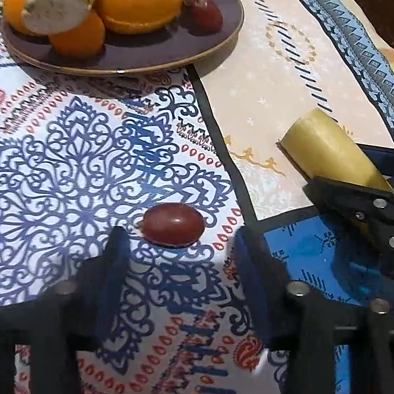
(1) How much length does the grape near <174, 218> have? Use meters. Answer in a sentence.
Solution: It measures roughly 0.030 metres.
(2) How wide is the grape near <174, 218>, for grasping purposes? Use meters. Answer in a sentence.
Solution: It measures about 0.020 metres.
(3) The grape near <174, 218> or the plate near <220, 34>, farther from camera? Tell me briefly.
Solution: Looks like the plate.
